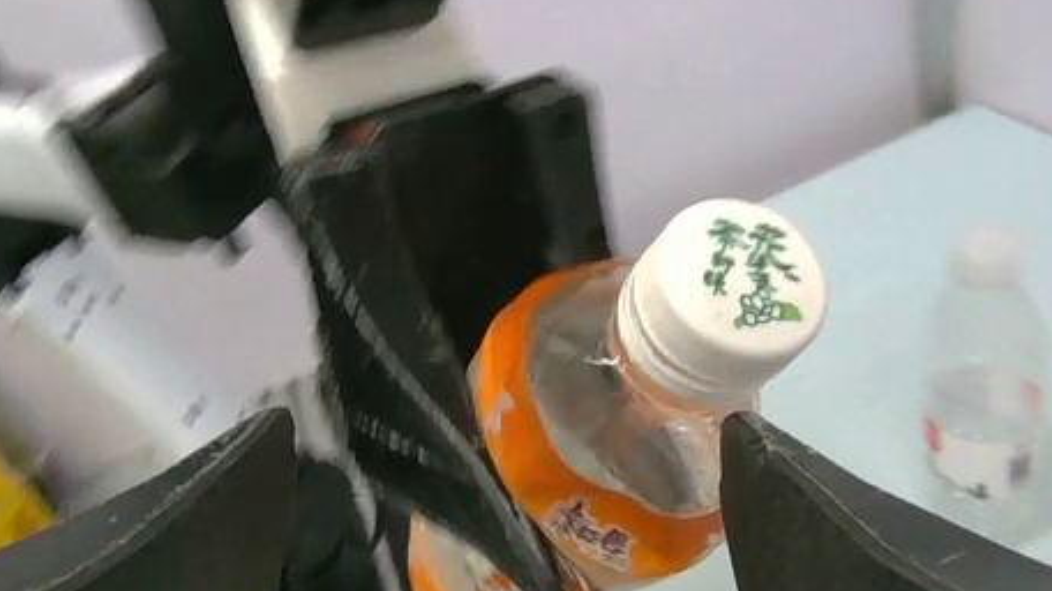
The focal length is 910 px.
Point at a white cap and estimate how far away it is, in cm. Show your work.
Pixel: (720, 305)
Edge pixels: (645, 376), (792, 229)
Size in pixels = √((792 − 645)² + (376 − 229)²) = 208 px
True size ≈ 3.4 cm
Distance = focal length × true size ÷ size in pixels = 910 × 3.4 ÷ 208 = 14.9 cm
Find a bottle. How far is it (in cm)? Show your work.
Pixel: (988, 354)
Edge pixels: (927, 378), (1045, 386)
Size in pixels = √((1045 − 927)² + (386 − 378)²) = 118 px
True size ≈ 6.2 cm
Distance = focal length × true size ÷ size in pixels = 910 × 6.2 ÷ 118 = 47.8 cm
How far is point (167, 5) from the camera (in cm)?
26.6
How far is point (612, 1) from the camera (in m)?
0.842
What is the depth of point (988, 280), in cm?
44.8
